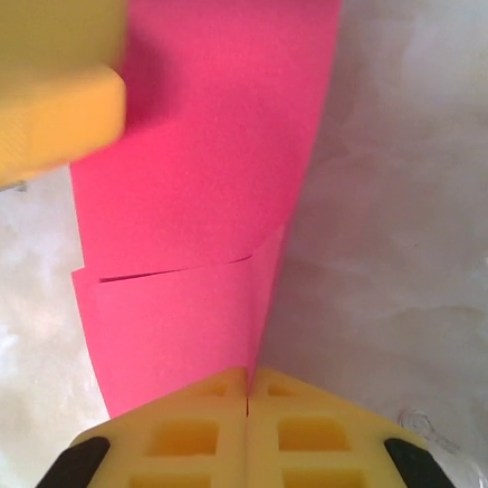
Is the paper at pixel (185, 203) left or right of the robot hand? Left
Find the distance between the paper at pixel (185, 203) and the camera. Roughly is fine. 12 centimeters
